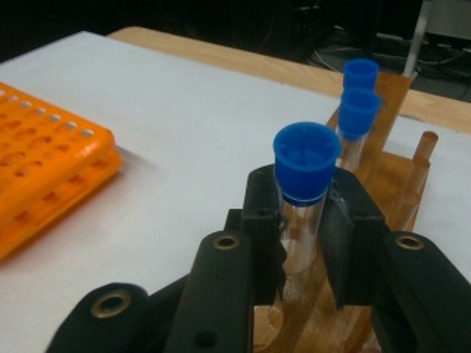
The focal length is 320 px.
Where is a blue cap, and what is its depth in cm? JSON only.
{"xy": [305, 144], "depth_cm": 7.2}
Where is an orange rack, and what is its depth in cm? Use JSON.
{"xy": [37, 156], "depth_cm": 23.6}
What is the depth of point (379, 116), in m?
0.191
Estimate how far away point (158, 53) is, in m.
0.476
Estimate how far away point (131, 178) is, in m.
0.285
